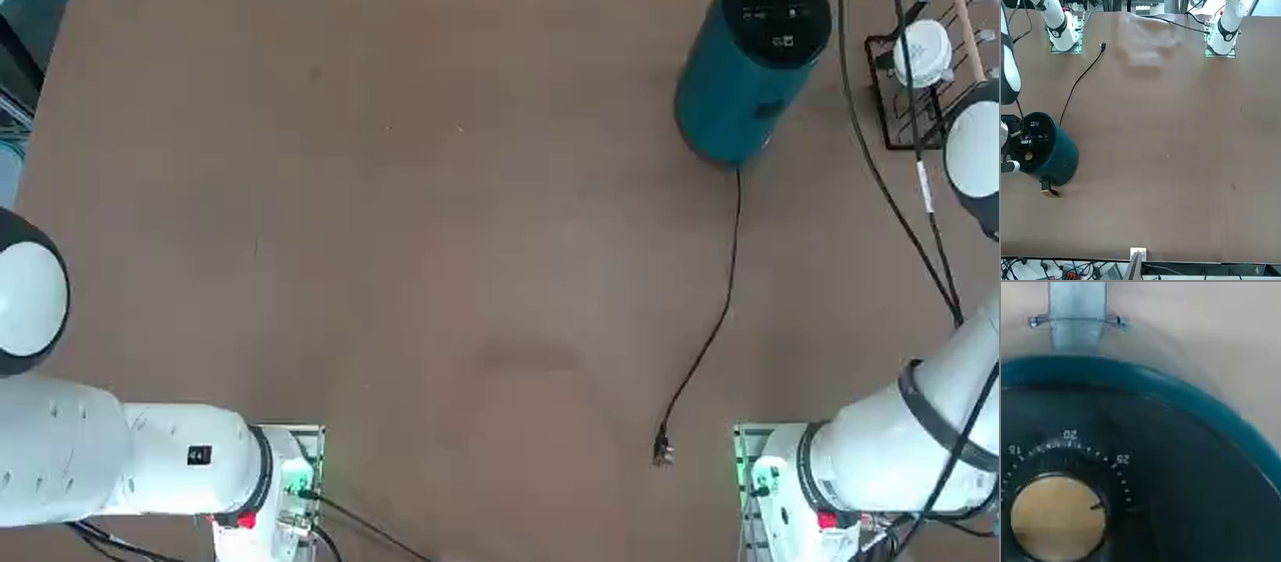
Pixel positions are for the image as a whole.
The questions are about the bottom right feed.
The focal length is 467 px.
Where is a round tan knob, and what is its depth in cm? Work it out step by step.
Pixel: (1054, 514)
Edges: (1025, 487), (1090, 552)
Size in the image = sqrt((1090 - 1025)^2 + (552 - 487)^2) = 92 px
True size: about 3.0 cm
Depth = focal length * true size / size in the image = 467 * 3.0 / 92 = 15.2 cm
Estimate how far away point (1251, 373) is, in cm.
42.4
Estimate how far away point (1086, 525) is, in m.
0.148
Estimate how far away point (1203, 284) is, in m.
0.410
